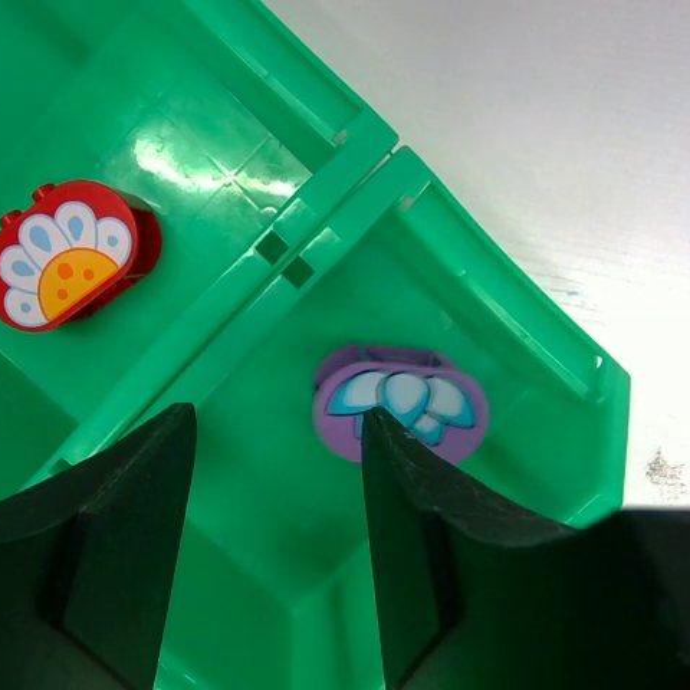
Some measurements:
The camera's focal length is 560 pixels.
Measured along the approach axis, the fingertips are short of the green tray seen at (193, 107) by 0.128 m.
Laterally, the green tray seen at (193, 107) lies away from the gripper tips by 0.034 m left.
